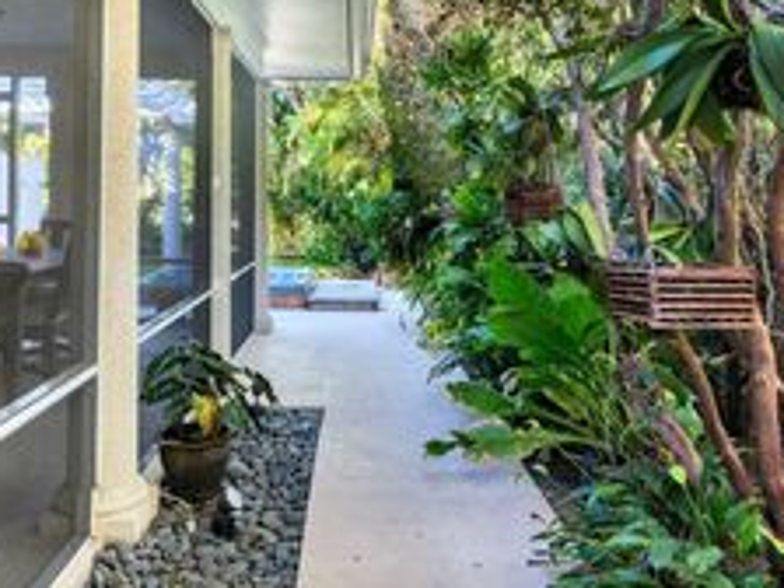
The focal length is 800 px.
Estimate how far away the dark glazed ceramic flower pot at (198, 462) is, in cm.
335.2
